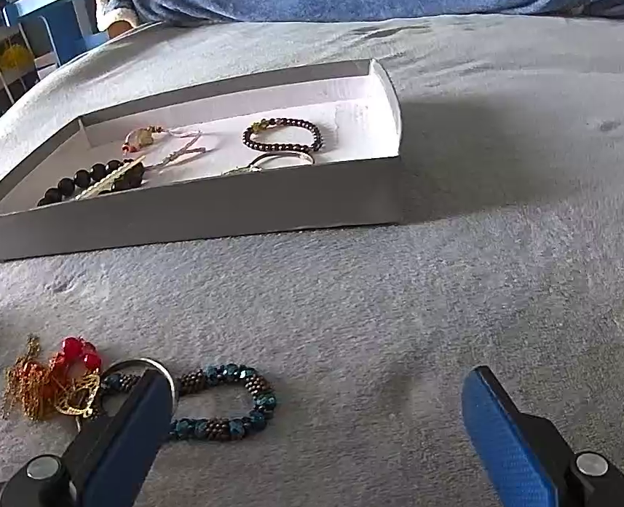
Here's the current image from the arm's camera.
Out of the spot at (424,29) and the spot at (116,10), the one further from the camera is the spot at (116,10).
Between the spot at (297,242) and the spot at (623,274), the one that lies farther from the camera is the spot at (297,242).
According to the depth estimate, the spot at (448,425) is 13.2 centimeters from the camera.
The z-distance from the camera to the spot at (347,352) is 16.4 centimeters.
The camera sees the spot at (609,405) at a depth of 12.3 centimeters.
